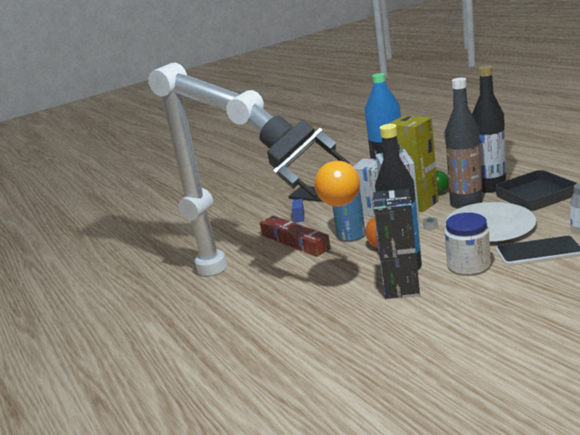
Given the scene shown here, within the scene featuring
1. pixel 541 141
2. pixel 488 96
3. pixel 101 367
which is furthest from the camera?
pixel 541 141

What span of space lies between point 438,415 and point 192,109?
7.243 ft

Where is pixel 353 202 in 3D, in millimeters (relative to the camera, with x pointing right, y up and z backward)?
(141, 33, -1370)

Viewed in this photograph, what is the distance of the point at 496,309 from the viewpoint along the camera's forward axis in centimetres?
108.8

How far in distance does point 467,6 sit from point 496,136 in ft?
4.386

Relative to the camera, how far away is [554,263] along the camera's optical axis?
118.9 cm

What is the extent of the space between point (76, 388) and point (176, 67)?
24.74 inches

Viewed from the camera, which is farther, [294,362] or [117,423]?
[294,362]

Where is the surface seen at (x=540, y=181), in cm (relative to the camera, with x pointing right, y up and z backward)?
(61.6, 8.8, -152.0)

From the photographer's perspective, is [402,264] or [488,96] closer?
[402,264]

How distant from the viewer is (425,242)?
1.350 metres

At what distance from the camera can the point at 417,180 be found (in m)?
1.452

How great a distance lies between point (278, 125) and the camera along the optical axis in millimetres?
1162

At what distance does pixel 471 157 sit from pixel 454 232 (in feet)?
0.984

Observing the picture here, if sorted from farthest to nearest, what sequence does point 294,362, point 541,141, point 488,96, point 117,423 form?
1. point 541,141
2. point 488,96
3. point 294,362
4. point 117,423

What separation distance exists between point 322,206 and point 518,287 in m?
0.605

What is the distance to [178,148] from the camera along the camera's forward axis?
126.4 cm

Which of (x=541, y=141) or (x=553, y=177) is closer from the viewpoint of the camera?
(x=553, y=177)

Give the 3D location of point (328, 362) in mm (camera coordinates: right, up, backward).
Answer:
(65, -244, -1036)

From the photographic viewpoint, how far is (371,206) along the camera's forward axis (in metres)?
1.500

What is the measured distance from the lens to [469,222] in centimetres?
118.5

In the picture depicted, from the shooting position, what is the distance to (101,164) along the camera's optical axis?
2.309 metres

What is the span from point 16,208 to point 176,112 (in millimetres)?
1050
